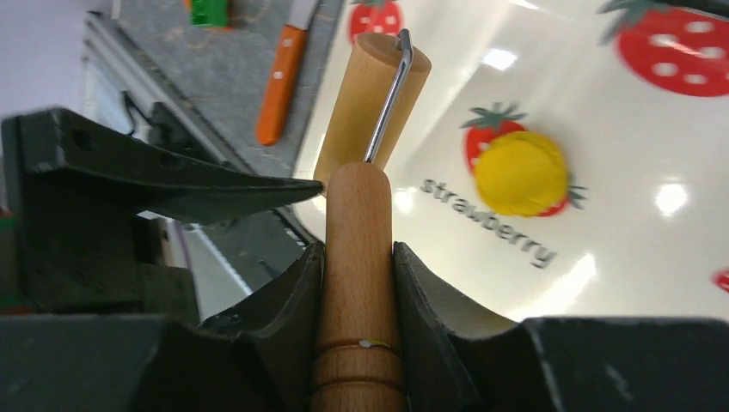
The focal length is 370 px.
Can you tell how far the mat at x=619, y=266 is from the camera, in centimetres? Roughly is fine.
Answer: About 24 cm
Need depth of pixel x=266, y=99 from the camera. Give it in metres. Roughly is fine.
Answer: About 0.36 m
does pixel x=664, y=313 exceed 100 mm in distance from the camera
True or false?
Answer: True
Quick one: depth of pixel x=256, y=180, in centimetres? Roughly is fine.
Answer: About 17 cm
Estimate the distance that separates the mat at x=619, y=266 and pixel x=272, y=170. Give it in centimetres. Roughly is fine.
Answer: About 32 cm
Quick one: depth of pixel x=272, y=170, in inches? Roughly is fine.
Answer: About 16 in
